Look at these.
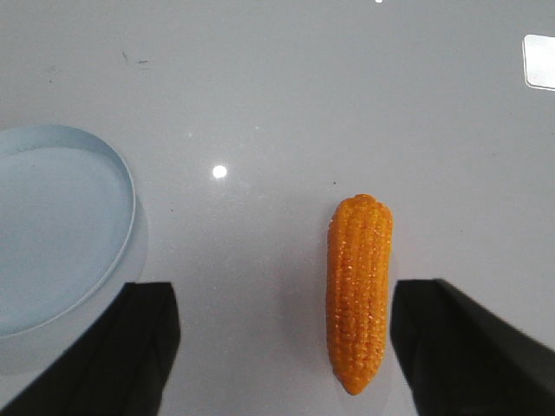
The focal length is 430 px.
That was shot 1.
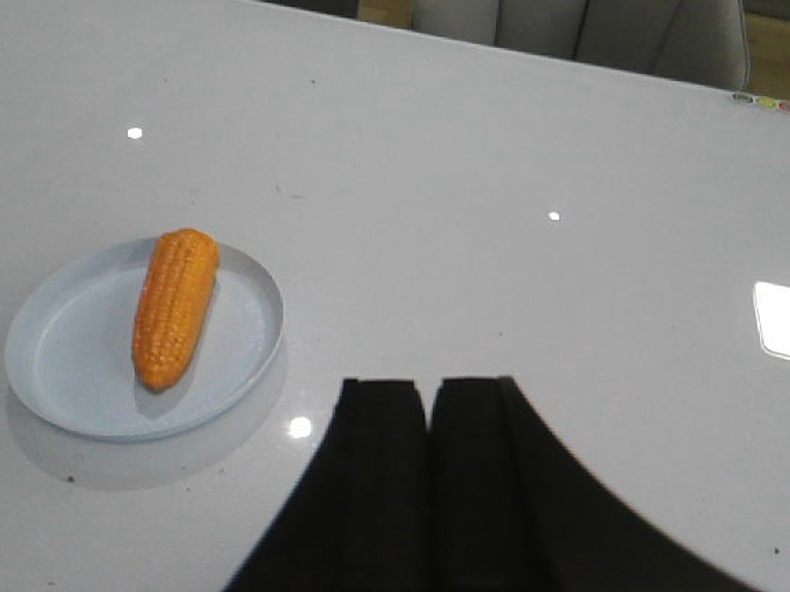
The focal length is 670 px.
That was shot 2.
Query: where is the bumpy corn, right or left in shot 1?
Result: right
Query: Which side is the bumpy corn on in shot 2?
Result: left
